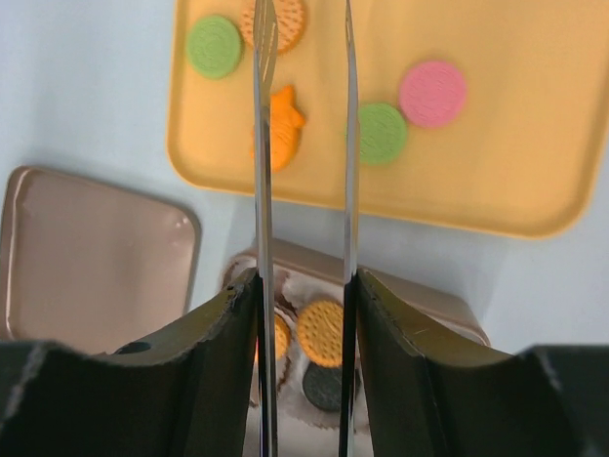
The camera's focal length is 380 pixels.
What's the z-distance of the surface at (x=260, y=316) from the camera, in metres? 0.133
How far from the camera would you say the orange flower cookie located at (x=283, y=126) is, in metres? 0.276
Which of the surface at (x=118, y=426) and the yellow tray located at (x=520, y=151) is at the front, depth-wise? surface at (x=118, y=426)
